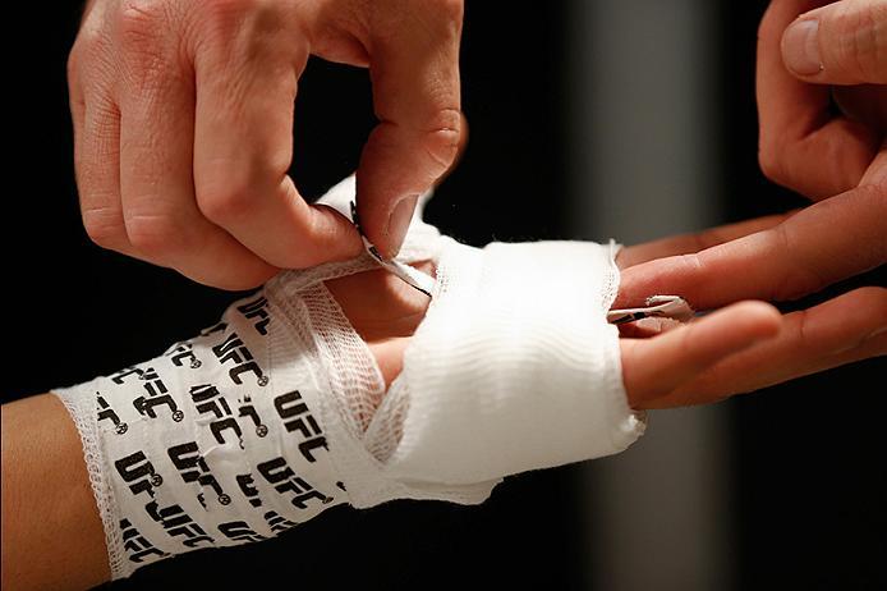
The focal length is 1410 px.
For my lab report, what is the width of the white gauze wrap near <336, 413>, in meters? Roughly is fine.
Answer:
Approximately 0.11 m
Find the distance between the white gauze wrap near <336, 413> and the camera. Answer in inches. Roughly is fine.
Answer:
Approximately 19 in
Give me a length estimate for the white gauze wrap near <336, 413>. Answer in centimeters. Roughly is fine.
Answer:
Approximately 19 cm
